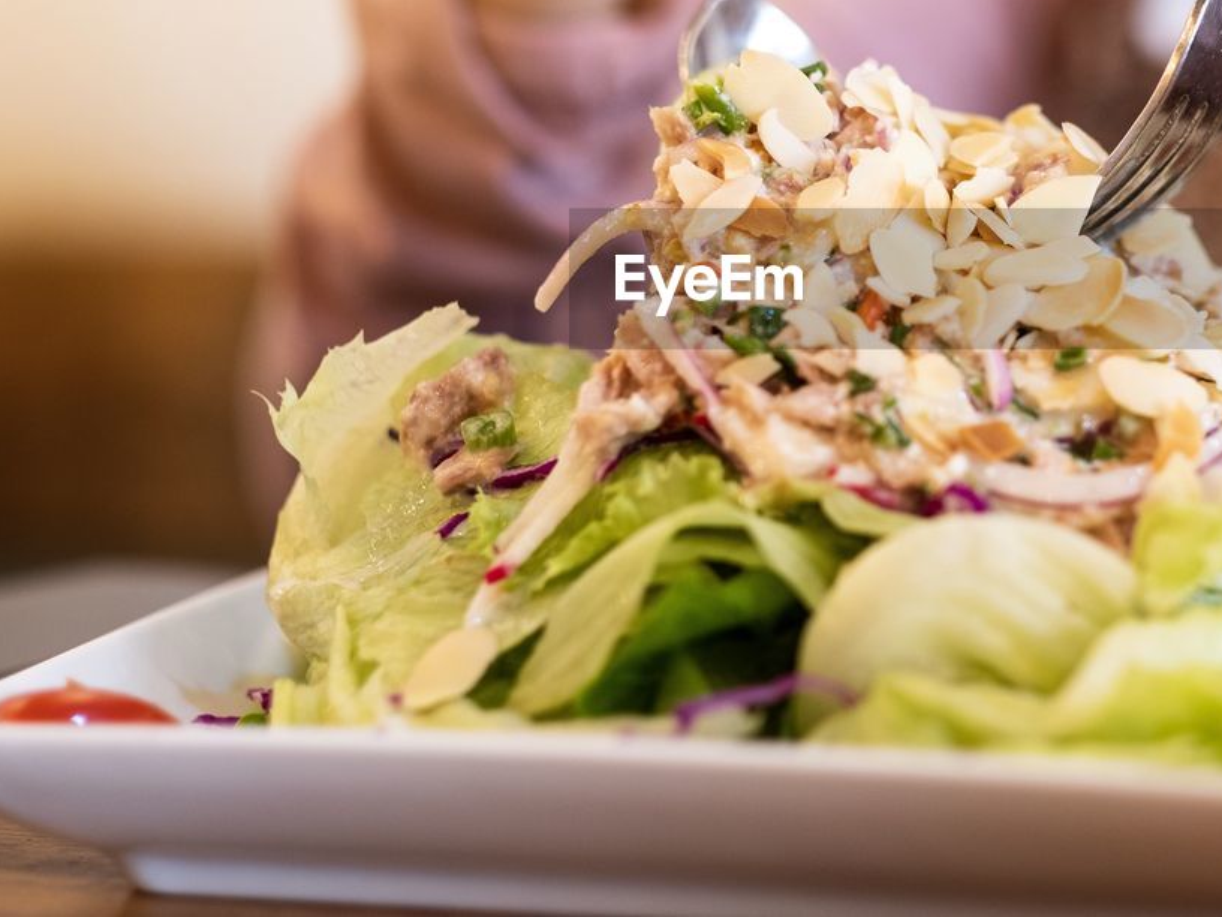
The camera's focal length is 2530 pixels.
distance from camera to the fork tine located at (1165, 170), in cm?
40.3 centimetres

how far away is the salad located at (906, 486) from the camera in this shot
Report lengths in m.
0.336 metres

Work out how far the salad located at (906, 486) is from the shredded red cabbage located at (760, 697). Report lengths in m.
0.037 metres

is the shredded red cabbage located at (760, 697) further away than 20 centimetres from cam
yep

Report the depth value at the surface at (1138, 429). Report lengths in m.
0.345 metres

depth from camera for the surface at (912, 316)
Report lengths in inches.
14.0 inches

